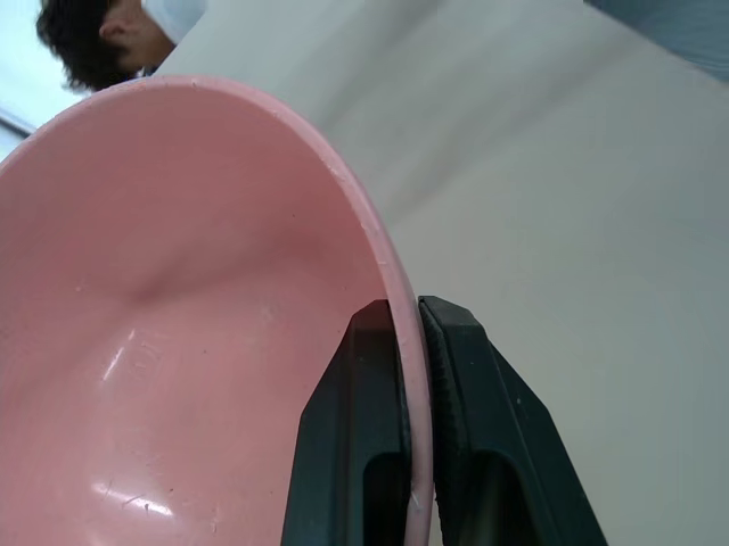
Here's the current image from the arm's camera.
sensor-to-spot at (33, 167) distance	0.116 meters
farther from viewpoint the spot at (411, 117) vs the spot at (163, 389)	The spot at (411, 117)
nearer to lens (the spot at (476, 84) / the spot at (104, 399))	The spot at (104, 399)
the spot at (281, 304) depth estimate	0.128 meters
